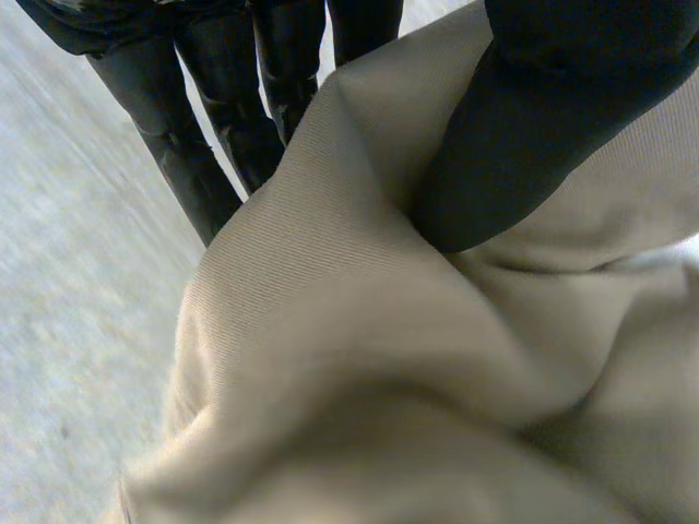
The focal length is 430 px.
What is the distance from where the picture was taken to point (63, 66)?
47.0cm

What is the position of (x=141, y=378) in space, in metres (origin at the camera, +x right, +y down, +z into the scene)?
(-0.227, 0.123, 0.463)

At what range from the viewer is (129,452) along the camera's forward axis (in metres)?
0.450

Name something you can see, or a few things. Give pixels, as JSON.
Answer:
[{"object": "shorts", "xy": [360, 361]}]

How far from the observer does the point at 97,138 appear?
1.557 feet

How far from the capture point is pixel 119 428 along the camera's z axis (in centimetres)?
44.9

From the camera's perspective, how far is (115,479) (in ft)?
1.449

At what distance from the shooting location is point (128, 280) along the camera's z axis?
0.470m

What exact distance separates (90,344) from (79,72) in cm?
30.2

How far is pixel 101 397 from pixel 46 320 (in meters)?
0.097

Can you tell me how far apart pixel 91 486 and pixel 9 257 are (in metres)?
0.247

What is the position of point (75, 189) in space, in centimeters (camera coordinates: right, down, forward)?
(-29.7, -8.3, 46.0)

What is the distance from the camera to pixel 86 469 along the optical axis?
0.432 m

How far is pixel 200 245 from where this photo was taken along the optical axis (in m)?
0.507

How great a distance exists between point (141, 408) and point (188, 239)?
0.193 meters
